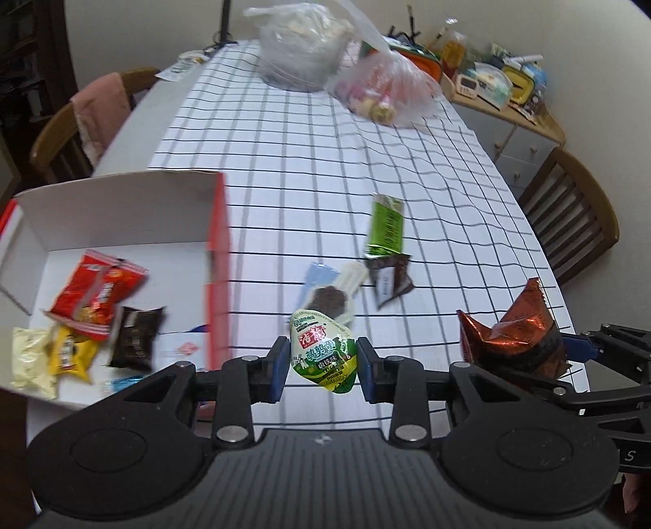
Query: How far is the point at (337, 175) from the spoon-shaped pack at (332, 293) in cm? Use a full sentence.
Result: A string stretched from the point at (337, 175) to the spoon-shaped pack at (332, 293) would measure 22.2 centimeters.
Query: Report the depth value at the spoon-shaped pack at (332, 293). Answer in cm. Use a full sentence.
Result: The camera sees the spoon-shaped pack at (332, 293) at a depth of 31.4 centimeters.
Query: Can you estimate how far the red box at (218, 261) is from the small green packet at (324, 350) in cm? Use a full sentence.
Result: The actual distance between the small green packet at (324, 350) and the red box at (218, 261) is close to 14.0 centimeters.
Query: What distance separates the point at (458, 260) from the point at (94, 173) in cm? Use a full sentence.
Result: Measured point to point, the point at (458, 260) and the point at (94, 173) are 59.5 centimeters apart.
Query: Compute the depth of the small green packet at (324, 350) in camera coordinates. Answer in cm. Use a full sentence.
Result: The distance from the camera to the small green packet at (324, 350) comes out to 13.5 centimeters.
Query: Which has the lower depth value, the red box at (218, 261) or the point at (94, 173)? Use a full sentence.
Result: Between the red box at (218, 261) and the point at (94, 173), the one closer to the camera is the red box at (218, 261).
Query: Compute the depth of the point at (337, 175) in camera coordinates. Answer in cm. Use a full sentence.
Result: From the viewpoint of this photo, the point at (337, 175) is 45.6 centimeters away.
